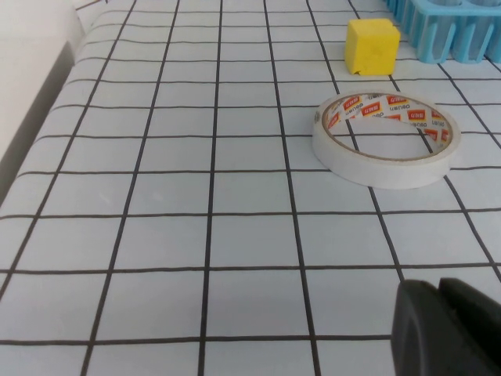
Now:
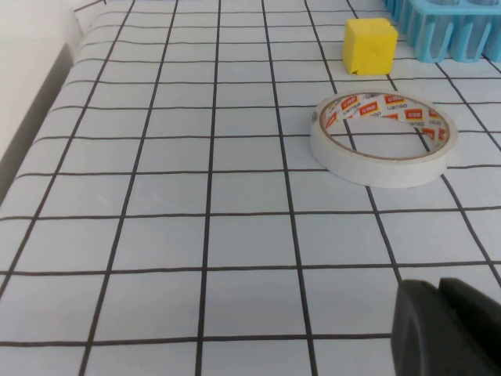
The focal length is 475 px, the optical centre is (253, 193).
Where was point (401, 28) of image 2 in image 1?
[404, 29]
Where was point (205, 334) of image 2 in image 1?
[208, 334]
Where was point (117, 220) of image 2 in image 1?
[119, 219]
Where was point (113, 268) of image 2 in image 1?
[115, 267]
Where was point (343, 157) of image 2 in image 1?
[345, 158]
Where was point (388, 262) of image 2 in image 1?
[391, 263]
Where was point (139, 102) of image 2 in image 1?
[141, 101]
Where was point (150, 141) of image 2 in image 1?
[152, 140]
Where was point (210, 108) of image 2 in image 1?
[212, 107]
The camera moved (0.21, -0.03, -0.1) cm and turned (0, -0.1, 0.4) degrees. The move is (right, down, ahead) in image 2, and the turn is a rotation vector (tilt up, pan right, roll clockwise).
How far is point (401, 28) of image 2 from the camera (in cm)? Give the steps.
Match in image 1: (404, 29)
Lens distortion: small
With the camera's turn undone = (404, 29) rotated by (0, 0.1, -0.4) degrees = (404, 28)
Parallax in x = 404 - 401 = 3 px, too small to triangulate
Depth by eye ≈ 50.1 cm
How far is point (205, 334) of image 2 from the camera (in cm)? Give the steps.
Match in image 1: (208, 334)
Lens distortion: small
With the camera's turn undone = (208, 334) rotated by (0, 0.1, -0.4) degrees = (210, 334)
Parallax in x = 210 - 205 = 5 px, too small to triangulate
Depth by eye ≈ 22.2 cm
